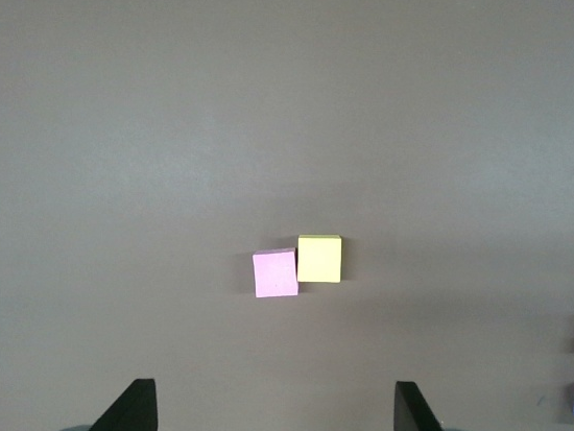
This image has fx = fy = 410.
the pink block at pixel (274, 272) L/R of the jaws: left
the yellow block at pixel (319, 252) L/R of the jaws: right
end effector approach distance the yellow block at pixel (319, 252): 40.8 centimetres
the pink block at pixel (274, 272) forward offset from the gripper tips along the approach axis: 41.0 centimetres
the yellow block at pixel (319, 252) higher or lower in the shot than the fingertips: higher
